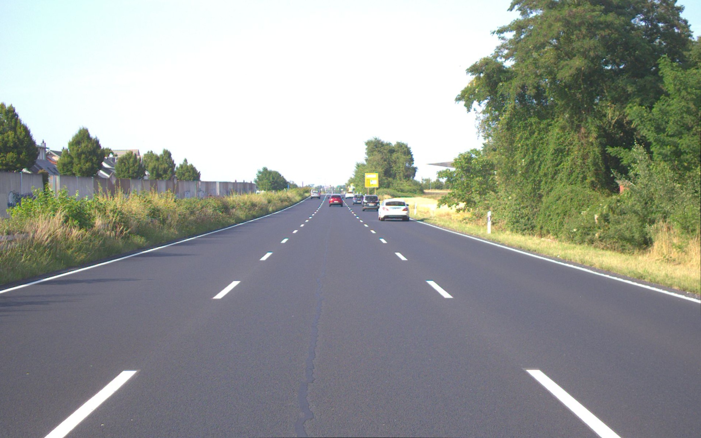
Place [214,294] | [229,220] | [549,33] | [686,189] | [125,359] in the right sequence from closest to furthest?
[125,359]
[214,294]
[686,189]
[549,33]
[229,220]

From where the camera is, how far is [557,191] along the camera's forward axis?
5454 centimetres

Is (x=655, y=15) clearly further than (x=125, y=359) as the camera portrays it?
Yes

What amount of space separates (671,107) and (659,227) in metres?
5.02

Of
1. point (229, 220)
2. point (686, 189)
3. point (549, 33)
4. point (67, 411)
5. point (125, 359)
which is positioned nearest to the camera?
point (67, 411)

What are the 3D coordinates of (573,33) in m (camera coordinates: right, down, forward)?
(9.55, -7.65, 53.04)

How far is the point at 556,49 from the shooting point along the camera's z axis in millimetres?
55205

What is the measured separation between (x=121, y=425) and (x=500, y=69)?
46178 millimetres

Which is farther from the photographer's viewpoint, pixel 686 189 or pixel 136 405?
pixel 686 189

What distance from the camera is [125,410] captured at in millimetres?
9067

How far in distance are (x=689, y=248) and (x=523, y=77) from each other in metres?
17.7

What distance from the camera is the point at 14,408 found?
30.1 feet

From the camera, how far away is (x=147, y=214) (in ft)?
133

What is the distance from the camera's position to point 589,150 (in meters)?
53.7

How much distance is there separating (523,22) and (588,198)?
9813mm

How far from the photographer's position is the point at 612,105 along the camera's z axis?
5375 cm

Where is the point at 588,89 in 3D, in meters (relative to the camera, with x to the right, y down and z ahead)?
(10.24, -5.30, 53.41)

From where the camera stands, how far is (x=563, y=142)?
5397 cm

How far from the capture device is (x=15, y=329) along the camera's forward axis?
1443 cm

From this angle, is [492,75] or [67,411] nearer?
[67,411]

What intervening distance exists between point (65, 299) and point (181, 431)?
1128 cm

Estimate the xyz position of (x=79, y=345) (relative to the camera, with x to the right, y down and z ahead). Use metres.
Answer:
(-2.75, 1.33, 12.80)

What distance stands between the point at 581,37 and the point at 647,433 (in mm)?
46060
